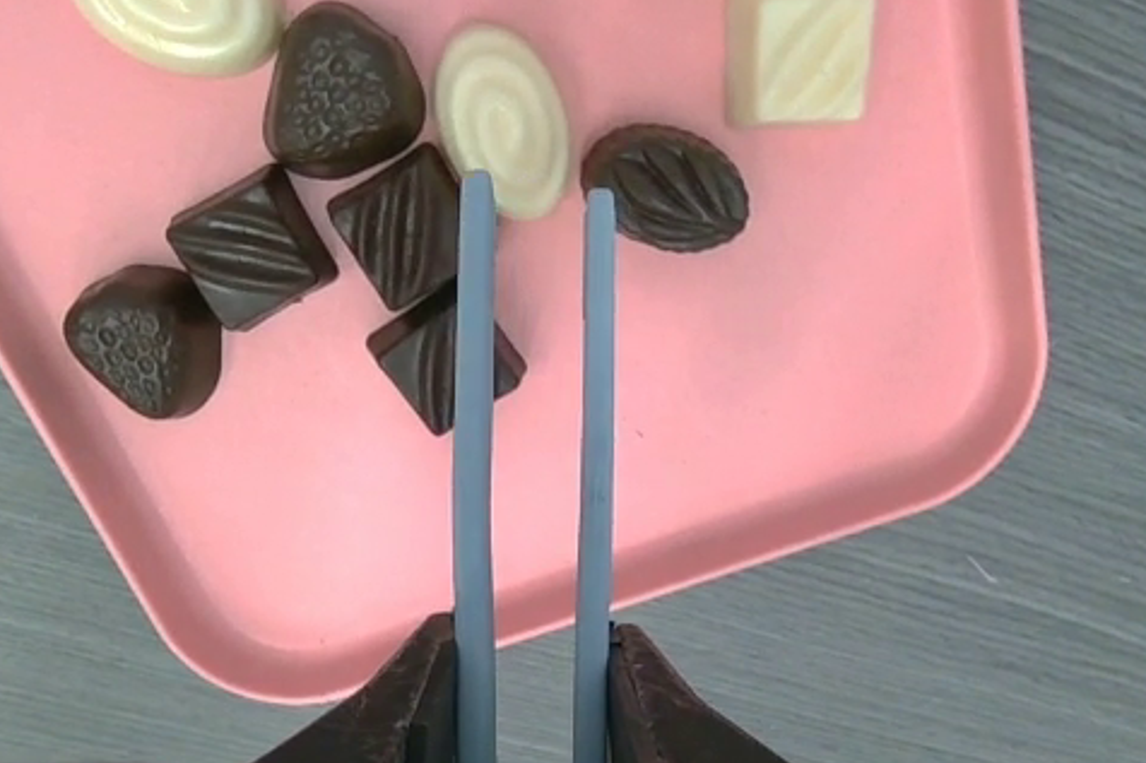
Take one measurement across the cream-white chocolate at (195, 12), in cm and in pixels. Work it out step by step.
Actual size ≈ 3.6 cm
Edge pixels: (80, 12), (282, 12)
Size in the image = 282 − 80 = 202 px
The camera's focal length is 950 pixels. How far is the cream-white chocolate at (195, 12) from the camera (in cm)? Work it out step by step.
Distance = focal length × actual size / size in the image = 950 × 3.6 / 202 = 16.9 cm
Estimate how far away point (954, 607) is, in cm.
25.8
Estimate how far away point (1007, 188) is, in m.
0.202
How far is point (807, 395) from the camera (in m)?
0.226
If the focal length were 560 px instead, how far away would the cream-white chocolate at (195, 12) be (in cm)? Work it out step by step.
Distance = focal length × actual size / size in the image = 560 × 3.6 / 202 = 10.0 cm
